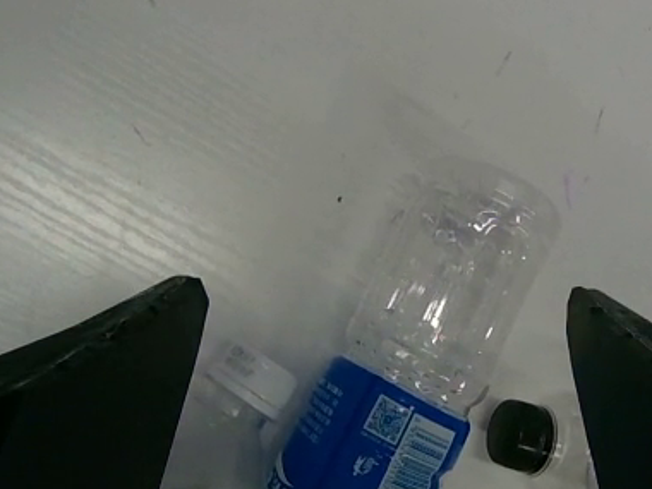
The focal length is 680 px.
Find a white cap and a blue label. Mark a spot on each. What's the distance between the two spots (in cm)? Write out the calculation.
White cap: pixel (239, 369), depth ≈ 24.0 cm
Blue label: pixel (368, 455), depth ≈ 23.8 cm
Offset in the image plane ≈ 5.5 cm
Depth offset = 24.0 - 23.8 = 0.2 cm
Total distance = √(offset in the image plane² + depth offset²) = √(5.5² + 0.2²) = 5.5 cm
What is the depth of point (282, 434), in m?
0.278
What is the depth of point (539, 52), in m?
0.355
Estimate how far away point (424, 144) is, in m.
0.324
